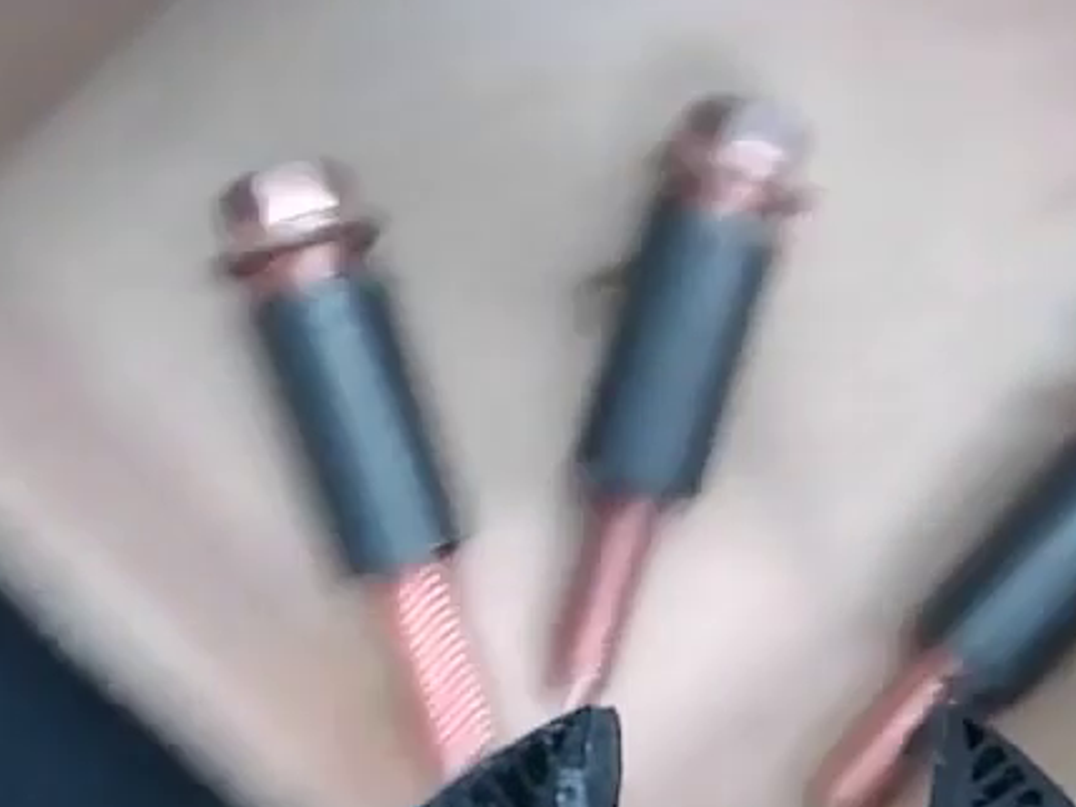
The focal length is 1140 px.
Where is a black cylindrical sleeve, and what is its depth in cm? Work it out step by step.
Location: (333, 343)
Endpoints: (312, 282), (406, 564)
Size in pixels = √((406 - 312)² + (564 - 282)²) = 297 px
True size ≈ 4.0 cm
Depth = focal length · true size / size in pixels = 1140 · 4.0 / 297 = 15.4 cm
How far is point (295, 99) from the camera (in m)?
0.160
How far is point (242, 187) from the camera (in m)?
0.156
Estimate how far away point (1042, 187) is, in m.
0.168
